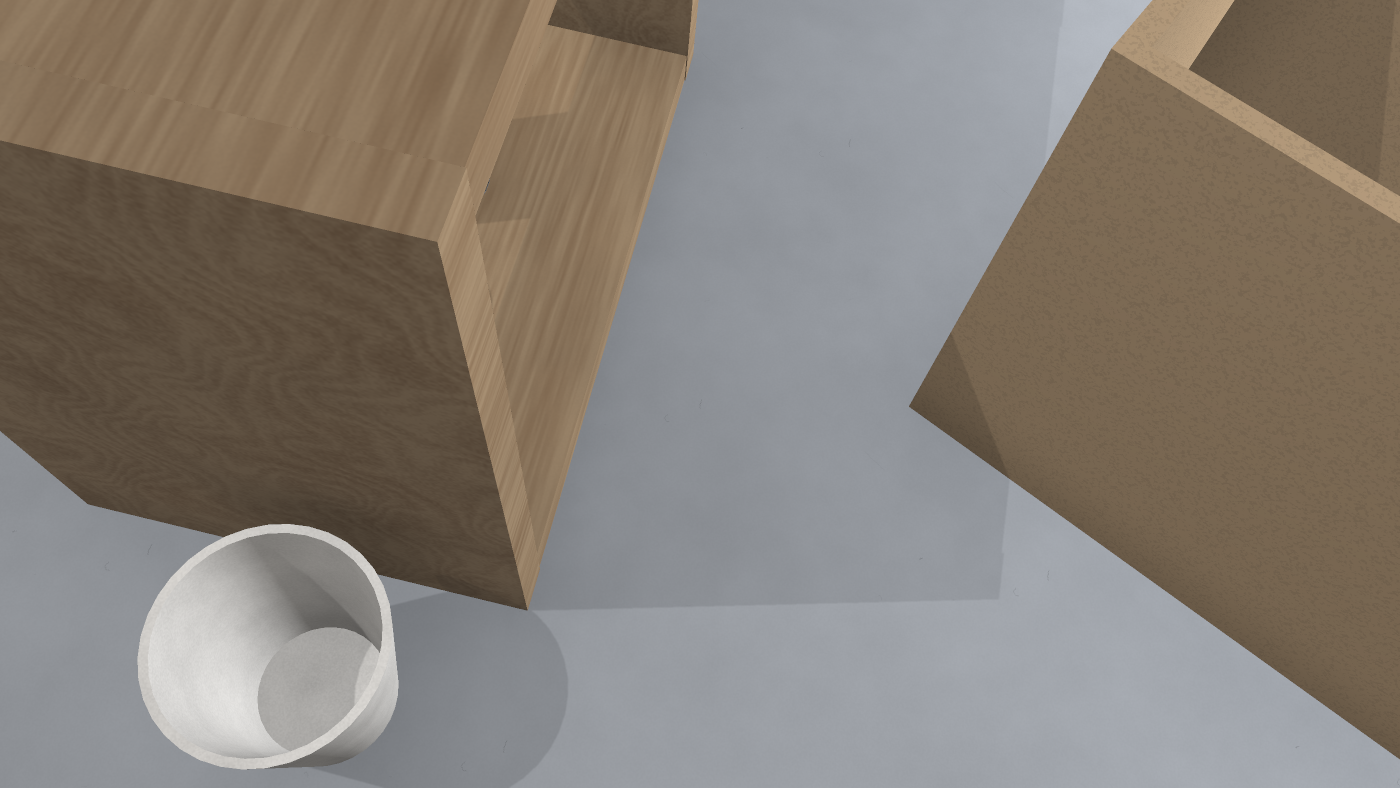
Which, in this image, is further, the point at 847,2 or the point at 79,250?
the point at 847,2

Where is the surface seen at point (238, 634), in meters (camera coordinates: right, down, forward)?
(-0.161, 0.084, 0.397)

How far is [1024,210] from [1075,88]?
255 millimetres

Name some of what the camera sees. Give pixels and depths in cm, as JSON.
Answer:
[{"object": "cup", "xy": [271, 651], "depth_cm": 42.1}]

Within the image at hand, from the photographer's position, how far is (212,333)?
0.268m

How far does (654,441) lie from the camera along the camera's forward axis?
476 millimetres

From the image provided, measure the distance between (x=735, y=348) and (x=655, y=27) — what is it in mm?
160

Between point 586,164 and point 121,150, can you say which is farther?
point 586,164

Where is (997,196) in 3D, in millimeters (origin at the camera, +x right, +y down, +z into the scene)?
(142, -94, 544)

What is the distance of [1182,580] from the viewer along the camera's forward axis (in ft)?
1.478

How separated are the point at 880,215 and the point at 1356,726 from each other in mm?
288

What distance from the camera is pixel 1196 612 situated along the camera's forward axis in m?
0.461

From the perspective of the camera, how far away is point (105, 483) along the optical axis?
16.25 inches

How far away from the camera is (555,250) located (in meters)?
0.493

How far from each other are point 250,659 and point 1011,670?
0.286m

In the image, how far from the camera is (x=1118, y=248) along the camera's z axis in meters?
0.343

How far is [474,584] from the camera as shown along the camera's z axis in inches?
16.68

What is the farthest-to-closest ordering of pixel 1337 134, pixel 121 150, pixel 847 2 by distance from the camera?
1. pixel 847 2
2. pixel 1337 134
3. pixel 121 150
